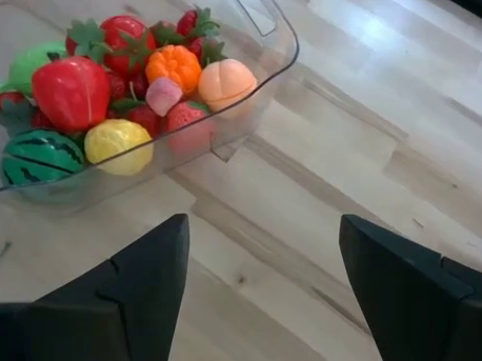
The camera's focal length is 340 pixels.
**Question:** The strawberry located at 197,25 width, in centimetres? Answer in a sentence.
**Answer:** A gripper closing on the strawberry located at 197,25 needs an opening of about 3.5 cm.

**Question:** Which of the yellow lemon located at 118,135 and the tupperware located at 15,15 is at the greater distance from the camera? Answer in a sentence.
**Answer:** Seen from the camera, of the yellow lemon located at 118,135 and the tupperware located at 15,15 the further one is the tupperware.

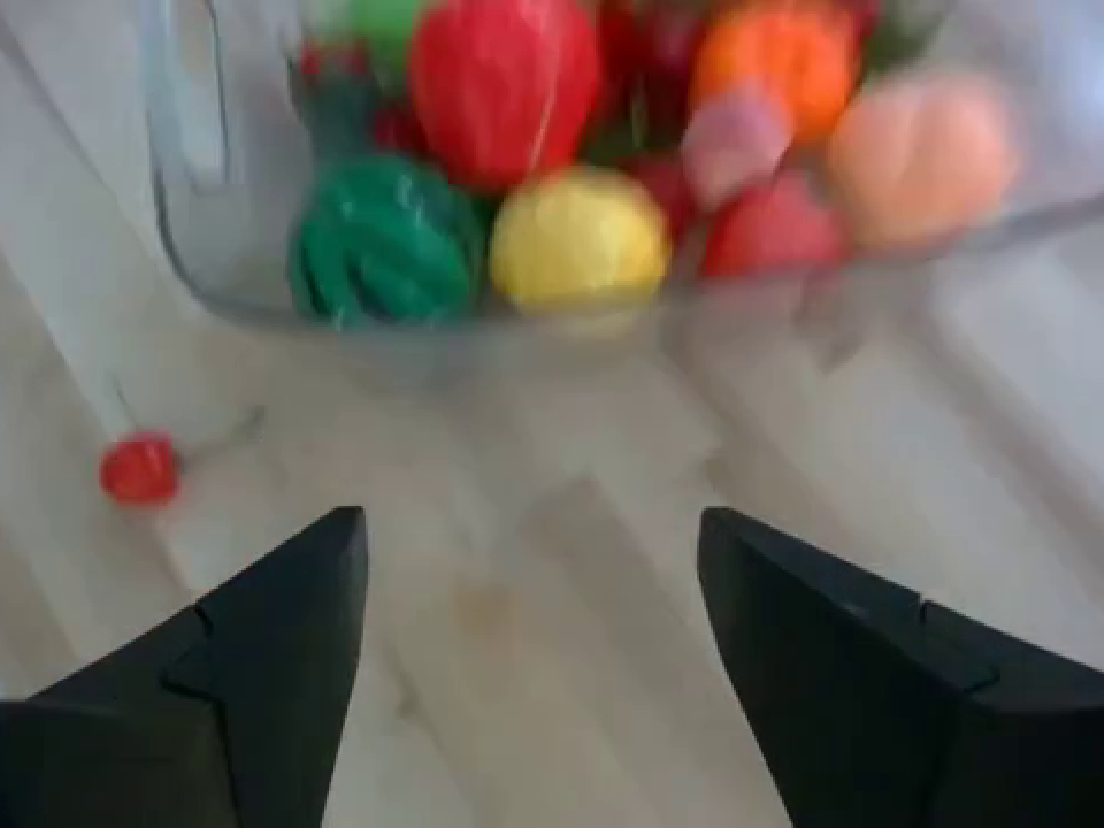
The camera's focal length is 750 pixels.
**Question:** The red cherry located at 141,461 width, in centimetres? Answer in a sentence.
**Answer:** A gripper closing on the red cherry located at 141,461 needs an opening of about 2.5 cm.

